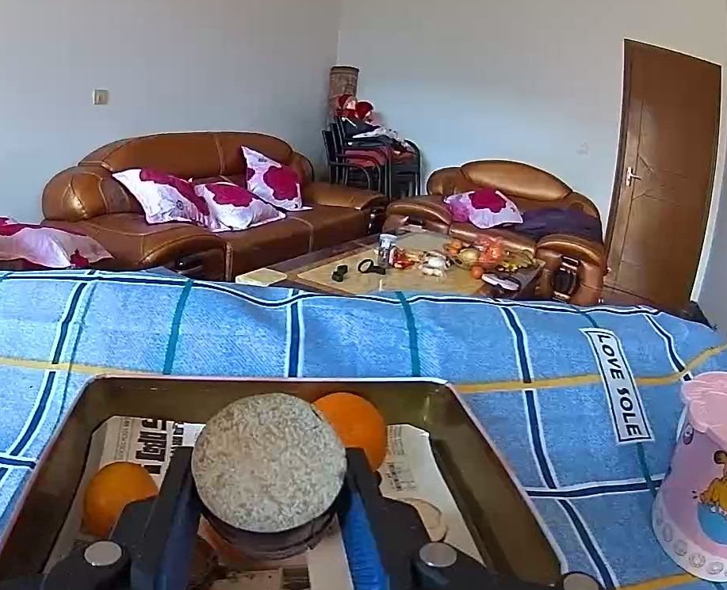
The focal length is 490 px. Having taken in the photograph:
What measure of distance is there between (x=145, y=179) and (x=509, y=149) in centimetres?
298.8

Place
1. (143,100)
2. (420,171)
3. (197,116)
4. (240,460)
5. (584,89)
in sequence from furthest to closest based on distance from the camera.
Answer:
1. (420,171)
2. (584,89)
3. (197,116)
4. (143,100)
5. (240,460)

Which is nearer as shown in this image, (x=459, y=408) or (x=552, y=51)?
(x=459, y=408)

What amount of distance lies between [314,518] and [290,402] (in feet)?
0.091

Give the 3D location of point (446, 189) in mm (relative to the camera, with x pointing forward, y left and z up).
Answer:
(3739, -669, 822)

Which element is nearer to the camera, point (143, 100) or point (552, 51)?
point (143, 100)

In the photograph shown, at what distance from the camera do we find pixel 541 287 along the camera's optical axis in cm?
290.8

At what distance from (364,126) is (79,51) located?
7.701 ft

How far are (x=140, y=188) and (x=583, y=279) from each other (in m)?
2.614

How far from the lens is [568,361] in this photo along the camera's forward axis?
0.324 m

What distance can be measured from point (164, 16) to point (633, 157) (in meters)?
3.664

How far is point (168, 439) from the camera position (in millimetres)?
246

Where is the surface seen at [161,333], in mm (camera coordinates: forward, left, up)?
(296, 130, -24)

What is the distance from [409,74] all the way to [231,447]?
4.507m

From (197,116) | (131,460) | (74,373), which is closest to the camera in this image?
(131,460)

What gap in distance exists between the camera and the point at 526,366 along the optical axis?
320mm

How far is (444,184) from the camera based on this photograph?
3.765 m

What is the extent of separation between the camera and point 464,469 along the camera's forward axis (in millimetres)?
249

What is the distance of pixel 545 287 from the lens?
2.938 meters

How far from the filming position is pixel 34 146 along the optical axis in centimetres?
199.9

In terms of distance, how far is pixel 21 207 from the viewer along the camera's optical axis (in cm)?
201.0

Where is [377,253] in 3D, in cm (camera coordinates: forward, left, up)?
(194.0, -5.9, 16.3)

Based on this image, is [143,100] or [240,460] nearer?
[240,460]
